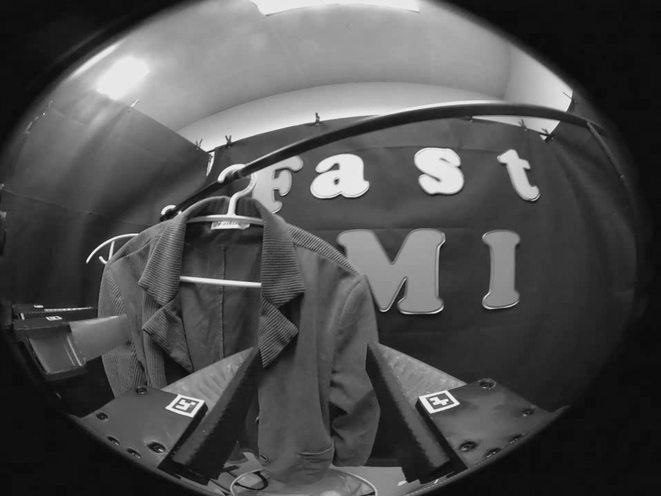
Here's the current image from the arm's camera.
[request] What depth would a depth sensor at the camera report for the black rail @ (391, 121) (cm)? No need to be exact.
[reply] 19
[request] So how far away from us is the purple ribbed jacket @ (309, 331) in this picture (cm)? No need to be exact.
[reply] 27
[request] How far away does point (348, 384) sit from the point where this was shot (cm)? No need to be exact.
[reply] 27
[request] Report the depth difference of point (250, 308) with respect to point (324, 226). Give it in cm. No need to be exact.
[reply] -53
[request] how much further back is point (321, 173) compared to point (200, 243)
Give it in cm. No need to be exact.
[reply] 60
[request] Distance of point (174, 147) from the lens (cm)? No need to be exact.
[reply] 91
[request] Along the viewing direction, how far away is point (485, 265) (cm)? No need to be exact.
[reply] 63
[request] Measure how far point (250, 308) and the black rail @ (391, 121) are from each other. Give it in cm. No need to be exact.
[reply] 33
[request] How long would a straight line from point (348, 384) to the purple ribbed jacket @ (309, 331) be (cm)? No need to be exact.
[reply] 12
